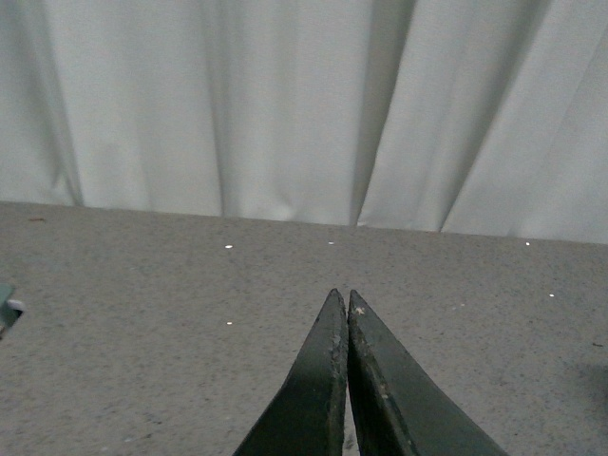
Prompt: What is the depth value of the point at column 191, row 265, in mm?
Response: 474 mm.

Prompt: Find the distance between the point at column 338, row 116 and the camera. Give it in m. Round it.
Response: 0.46 m.

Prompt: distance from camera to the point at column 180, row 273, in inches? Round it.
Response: 18 in.

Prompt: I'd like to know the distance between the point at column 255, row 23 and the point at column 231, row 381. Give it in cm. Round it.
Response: 38 cm.

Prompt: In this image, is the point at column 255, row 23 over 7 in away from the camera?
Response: Yes.

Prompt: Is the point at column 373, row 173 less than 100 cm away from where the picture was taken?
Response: Yes.

